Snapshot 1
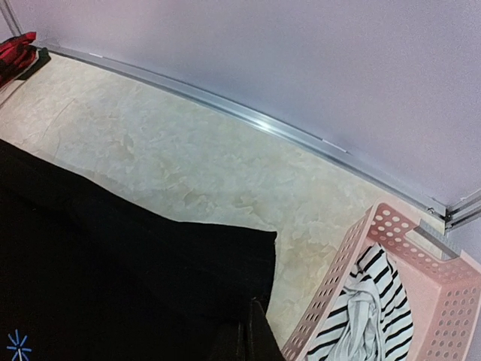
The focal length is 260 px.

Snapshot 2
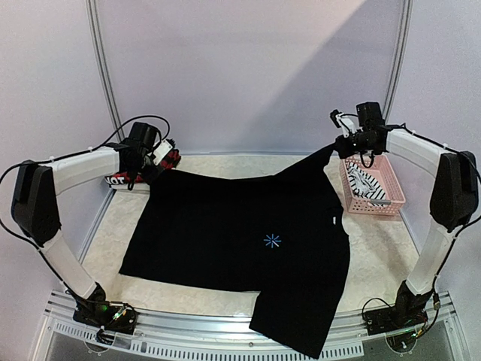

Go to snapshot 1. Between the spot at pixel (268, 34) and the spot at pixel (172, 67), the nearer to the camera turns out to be the spot at pixel (268, 34).
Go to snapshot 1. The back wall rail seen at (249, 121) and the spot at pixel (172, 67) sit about 172 mm from each other.
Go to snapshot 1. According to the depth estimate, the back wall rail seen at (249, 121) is 386 mm from the camera.
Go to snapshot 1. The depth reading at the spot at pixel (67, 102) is 380 mm.
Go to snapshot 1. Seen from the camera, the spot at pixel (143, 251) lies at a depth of 231 mm.
